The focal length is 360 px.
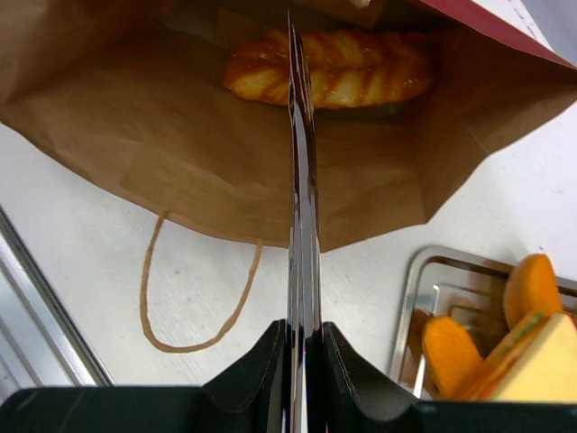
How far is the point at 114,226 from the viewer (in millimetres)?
378

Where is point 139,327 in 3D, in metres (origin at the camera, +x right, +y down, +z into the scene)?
(-0.170, 0.115, 0.383)

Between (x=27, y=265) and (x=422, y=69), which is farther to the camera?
(x=27, y=265)

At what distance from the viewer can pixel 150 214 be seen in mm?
384

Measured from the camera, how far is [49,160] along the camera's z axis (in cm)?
36.6

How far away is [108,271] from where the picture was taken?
0.377m

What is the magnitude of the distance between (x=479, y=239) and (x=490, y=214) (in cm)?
3.0

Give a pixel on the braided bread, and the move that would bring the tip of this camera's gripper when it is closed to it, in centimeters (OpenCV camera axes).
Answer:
[334, 68], offset (3.3, -14.3, 13.8)

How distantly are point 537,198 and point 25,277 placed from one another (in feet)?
1.789

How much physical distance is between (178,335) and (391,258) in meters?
0.251

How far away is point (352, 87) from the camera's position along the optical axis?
0.951 feet

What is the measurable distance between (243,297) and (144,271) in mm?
111

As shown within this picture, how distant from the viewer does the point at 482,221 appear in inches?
14.65

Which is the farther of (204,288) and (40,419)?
(204,288)

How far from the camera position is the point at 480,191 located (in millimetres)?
374

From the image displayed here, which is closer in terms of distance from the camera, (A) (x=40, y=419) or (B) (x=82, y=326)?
(A) (x=40, y=419)

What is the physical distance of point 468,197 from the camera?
374 mm

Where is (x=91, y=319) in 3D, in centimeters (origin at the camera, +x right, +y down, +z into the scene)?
(-21.8, 10.4, 37.4)
